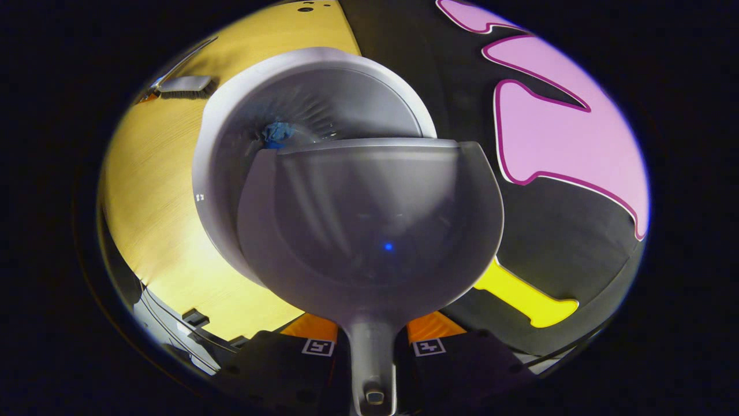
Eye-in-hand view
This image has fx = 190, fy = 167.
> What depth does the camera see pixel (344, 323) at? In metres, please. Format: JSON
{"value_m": 0.089}
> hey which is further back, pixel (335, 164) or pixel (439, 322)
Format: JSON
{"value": "pixel (335, 164)"}
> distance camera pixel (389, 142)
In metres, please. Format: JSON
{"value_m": 0.140}
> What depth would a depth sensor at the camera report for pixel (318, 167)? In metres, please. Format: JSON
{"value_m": 0.144}
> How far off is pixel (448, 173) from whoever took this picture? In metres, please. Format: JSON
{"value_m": 0.146}
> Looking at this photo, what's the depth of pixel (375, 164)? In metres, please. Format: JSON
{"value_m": 0.145}
